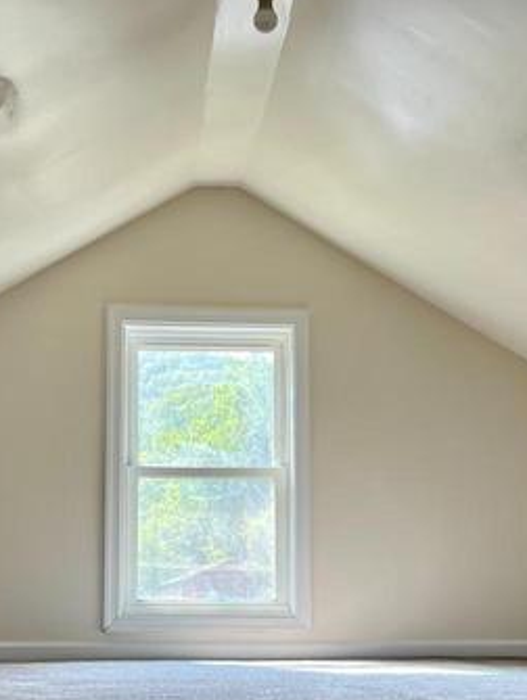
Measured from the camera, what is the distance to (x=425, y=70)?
3441 millimetres

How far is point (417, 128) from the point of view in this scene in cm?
381

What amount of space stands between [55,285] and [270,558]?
1.64m

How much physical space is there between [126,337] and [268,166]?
1.02 m

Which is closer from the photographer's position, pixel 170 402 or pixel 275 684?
pixel 275 684

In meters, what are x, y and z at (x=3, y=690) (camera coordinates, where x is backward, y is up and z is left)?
(-3.09, -1.05, 0.80)

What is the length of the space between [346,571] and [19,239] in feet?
6.82

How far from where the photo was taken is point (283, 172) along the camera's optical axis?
473 cm

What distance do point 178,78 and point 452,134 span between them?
1.00m

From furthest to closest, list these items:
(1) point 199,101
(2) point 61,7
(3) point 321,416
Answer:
(3) point 321,416 > (1) point 199,101 > (2) point 61,7

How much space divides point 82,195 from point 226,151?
72cm

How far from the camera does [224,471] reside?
489 cm

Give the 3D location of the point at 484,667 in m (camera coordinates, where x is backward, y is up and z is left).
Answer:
(-4.16, -1.29, -0.90)

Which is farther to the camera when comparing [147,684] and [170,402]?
[170,402]

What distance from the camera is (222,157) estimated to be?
15.7ft

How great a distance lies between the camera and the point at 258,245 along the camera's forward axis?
16.9 feet

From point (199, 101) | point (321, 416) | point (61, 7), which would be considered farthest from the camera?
point (321, 416)

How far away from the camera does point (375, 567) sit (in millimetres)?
4818

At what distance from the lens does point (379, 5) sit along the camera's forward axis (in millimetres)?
3253

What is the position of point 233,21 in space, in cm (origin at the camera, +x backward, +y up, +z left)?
(-365, 108, 11)

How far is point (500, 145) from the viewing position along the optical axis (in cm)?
365

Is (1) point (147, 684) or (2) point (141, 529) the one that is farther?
(2) point (141, 529)

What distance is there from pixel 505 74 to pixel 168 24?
1.06 metres
